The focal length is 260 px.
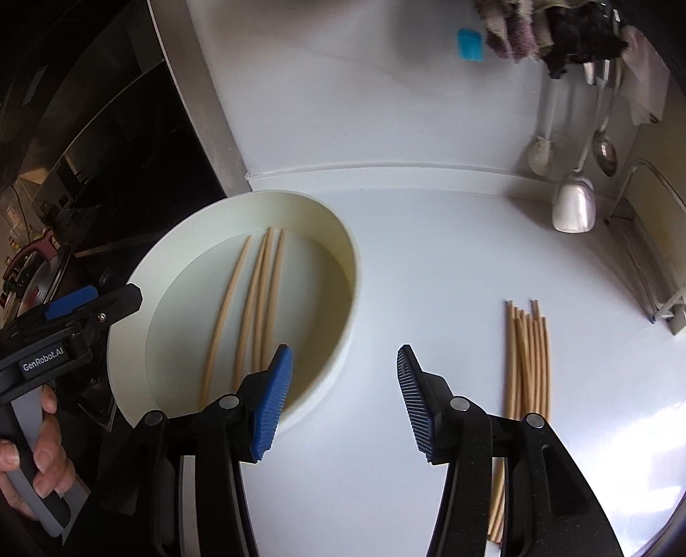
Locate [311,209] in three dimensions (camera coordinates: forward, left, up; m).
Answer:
(0.269, 0.035, 0.088)

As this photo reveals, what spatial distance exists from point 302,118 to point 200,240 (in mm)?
223

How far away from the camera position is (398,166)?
0.357 metres

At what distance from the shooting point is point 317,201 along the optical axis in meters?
0.255

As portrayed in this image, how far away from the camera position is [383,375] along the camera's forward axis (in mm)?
229

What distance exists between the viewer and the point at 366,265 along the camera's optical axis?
30.5 centimetres

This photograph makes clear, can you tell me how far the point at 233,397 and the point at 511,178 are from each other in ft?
1.443

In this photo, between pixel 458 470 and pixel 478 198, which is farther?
pixel 478 198

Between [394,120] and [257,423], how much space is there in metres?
0.374

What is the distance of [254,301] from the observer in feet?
0.864

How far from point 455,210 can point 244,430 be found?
1.204 feet

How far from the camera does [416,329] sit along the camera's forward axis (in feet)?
0.820

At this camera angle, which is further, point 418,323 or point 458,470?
point 418,323

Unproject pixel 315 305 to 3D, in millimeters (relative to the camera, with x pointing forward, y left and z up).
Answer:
(253, 28, -13)

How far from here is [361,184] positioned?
387 millimetres

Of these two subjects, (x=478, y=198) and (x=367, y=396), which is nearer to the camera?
(x=367, y=396)

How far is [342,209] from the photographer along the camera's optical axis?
14.57 inches
